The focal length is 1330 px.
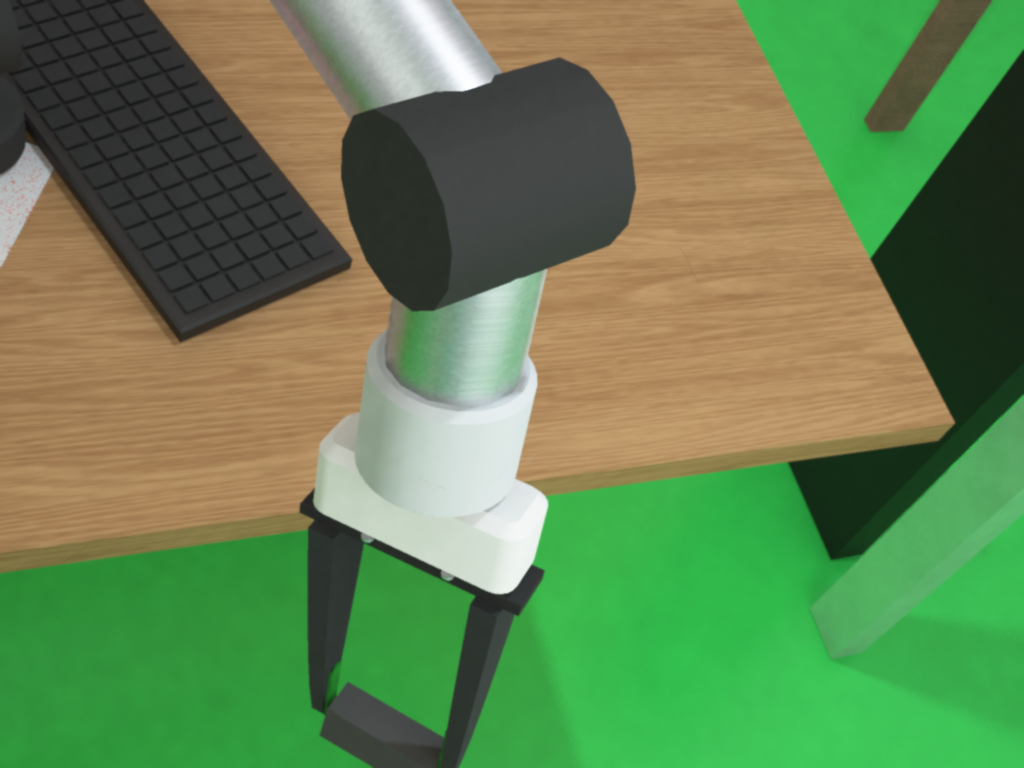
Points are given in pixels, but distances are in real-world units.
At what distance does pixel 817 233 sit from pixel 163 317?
1.655 ft

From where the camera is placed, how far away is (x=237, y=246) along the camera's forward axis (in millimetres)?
873

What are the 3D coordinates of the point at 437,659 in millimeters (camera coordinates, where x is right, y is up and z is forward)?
(-93, -342, 1654)

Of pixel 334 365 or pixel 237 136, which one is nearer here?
pixel 334 365

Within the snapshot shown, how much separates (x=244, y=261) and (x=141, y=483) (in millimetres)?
169

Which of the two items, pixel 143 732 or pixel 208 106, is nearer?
pixel 208 106

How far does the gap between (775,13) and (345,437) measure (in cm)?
227.9

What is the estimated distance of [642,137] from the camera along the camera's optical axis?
104.9 centimetres

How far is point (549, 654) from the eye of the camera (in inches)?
66.75

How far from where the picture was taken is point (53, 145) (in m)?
0.883

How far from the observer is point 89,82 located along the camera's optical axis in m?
0.917

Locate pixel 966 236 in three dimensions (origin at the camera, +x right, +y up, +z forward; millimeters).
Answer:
(530, 172, 1551)

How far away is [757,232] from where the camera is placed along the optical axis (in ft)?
3.351

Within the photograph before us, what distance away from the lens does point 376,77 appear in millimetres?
397

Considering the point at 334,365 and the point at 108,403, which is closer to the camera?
the point at 108,403

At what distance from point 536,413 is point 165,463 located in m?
0.239

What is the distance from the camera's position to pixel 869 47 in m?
2.580

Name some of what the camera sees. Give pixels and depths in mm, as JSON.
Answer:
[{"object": "block", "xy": [379, 732], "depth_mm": 570}]
